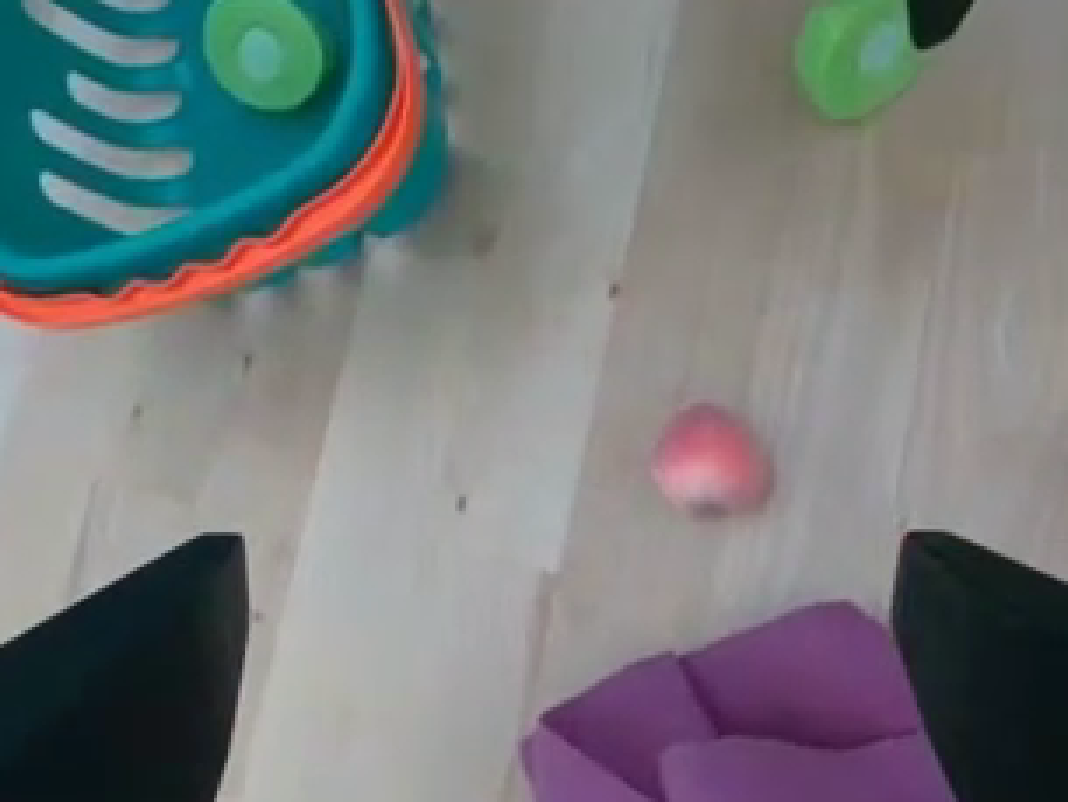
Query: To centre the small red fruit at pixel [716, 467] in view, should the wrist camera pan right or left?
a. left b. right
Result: b
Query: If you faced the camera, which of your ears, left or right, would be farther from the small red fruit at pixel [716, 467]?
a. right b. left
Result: a
